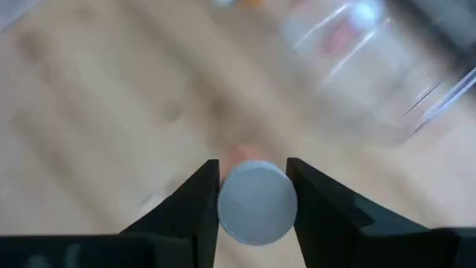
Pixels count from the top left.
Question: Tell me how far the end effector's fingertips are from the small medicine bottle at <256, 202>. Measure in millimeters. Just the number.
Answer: 21

